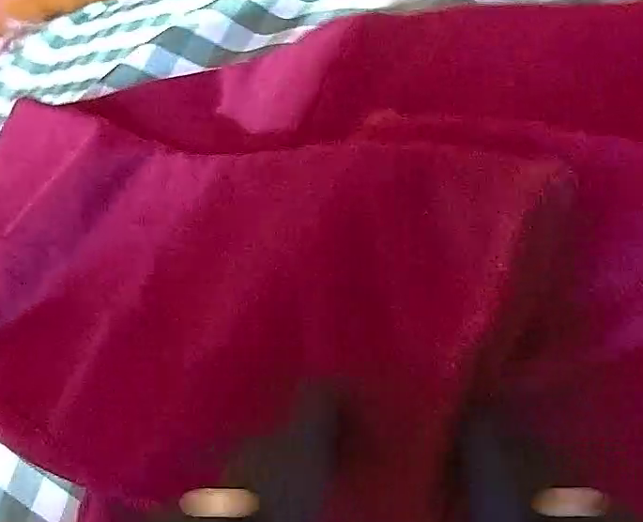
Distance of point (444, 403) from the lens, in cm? Looks like 11.3 cm.
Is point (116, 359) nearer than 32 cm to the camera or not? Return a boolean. true
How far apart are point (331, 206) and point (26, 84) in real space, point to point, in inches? Close to 15.5 in.
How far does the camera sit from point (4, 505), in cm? It's 19.9 cm away.
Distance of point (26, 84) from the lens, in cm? Maybe 42.4 cm.
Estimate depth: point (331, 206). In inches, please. Maybe 5.9 in.
